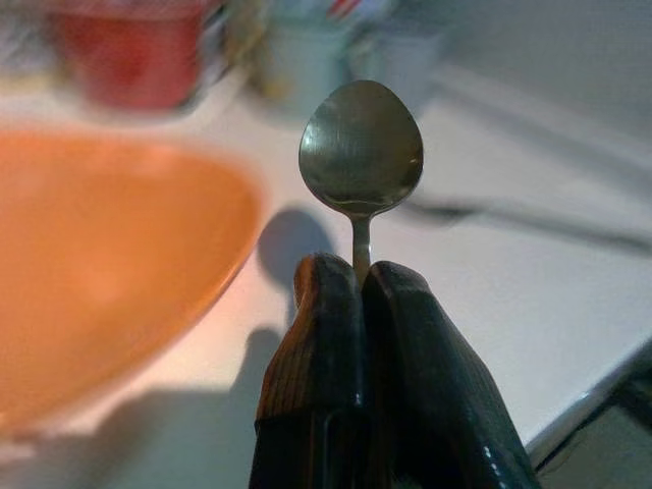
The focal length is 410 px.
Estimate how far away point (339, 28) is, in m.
0.32
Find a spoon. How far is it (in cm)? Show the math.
Location: (362, 152)
Endpoints: (323, 201), (422, 147)
Size in pixels = √((422 - 323)² + (201 - 147)²) = 113 px
Actual size ≈ 3.9 cm
Distance from the camera = focal length · actual size / size in pixels = 410 · 3.9 / 113 = 14.2 cm
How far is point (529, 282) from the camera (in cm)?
22.8
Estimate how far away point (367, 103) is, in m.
0.15
